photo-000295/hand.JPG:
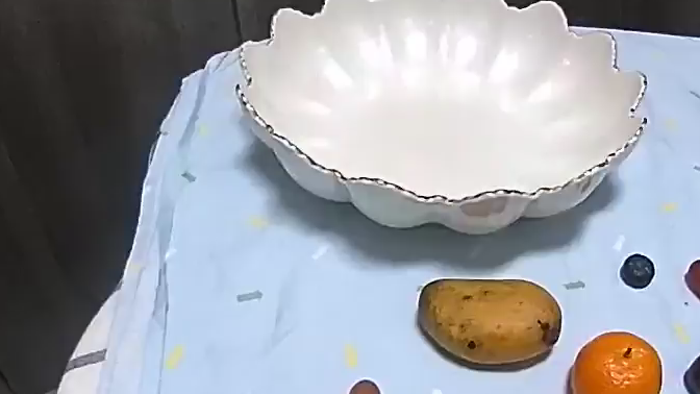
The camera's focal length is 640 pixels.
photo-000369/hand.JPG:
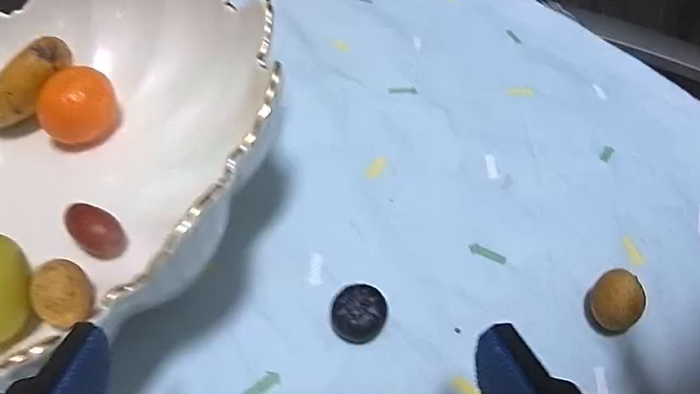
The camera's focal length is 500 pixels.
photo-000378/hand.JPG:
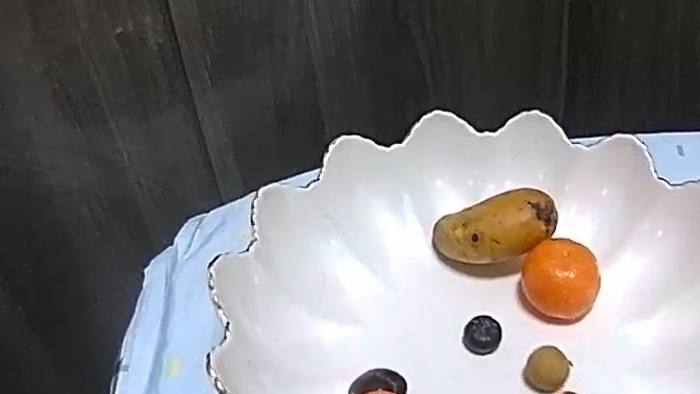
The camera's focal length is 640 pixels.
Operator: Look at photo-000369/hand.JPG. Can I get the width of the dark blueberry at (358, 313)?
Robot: 2 centimetres.
